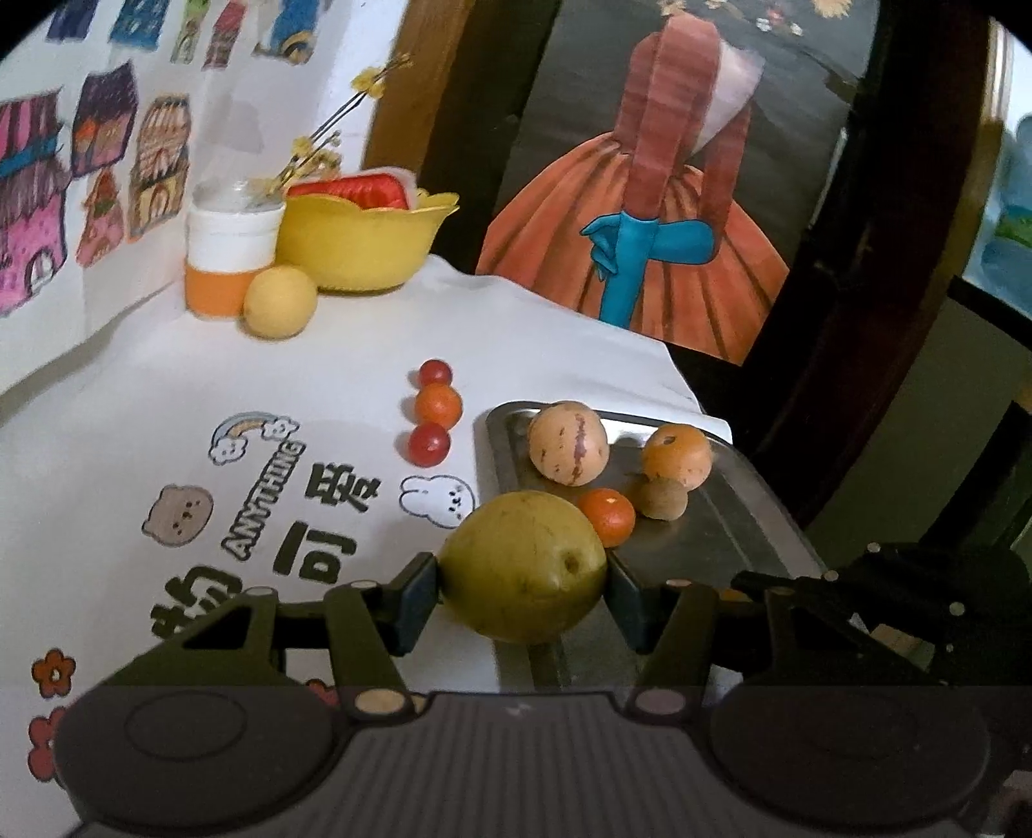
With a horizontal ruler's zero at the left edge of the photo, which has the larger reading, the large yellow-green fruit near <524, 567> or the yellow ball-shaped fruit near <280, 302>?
the large yellow-green fruit
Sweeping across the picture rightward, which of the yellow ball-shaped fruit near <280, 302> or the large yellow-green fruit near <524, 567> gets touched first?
the yellow ball-shaped fruit
